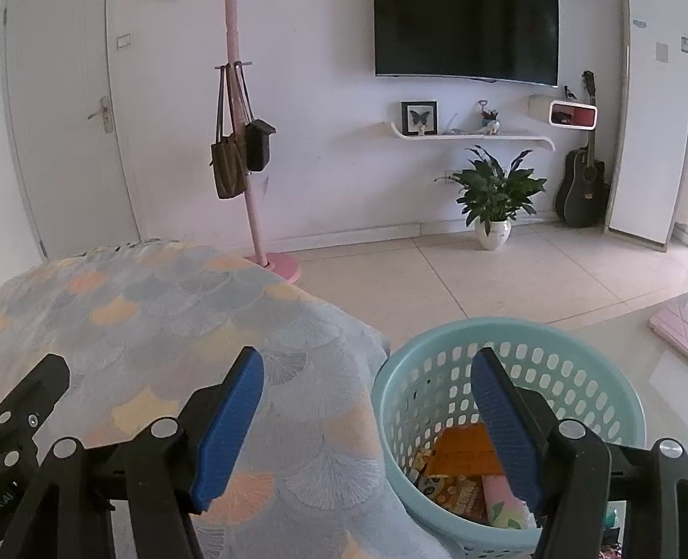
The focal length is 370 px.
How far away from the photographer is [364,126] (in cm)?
172.1

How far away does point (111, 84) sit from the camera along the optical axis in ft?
4.633

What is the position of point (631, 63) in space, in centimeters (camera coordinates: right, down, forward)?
(164.5, -124.9, 137.5)

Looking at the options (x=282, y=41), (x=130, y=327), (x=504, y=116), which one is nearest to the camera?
(x=130, y=327)

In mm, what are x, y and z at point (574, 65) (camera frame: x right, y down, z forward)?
(1360, -1286, 1628)

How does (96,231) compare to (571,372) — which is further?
(96,231)

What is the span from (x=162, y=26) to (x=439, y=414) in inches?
75.64

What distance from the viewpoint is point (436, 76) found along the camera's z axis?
158.1cm

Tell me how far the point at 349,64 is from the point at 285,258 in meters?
1.029

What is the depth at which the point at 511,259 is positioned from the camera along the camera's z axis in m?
1.778

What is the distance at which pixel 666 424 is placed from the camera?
17.73 inches

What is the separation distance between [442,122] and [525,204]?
23.78 inches

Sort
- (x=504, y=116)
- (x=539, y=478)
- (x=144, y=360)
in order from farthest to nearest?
(x=504, y=116)
(x=144, y=360)
(x=539, y=478)

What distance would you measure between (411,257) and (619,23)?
2118 mm

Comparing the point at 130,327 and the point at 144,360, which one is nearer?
the point at 144,360

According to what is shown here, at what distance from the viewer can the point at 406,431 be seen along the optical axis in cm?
38.9

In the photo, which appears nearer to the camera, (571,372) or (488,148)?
(571,372)

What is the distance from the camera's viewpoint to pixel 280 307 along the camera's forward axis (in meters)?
0.321

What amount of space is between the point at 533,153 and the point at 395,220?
93.8 cm

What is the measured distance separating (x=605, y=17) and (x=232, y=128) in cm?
231.6

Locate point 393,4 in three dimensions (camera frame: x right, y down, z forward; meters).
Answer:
(0.207, -1.282, 1.371)

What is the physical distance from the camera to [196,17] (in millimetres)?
1325

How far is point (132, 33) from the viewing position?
130.1 centimetres
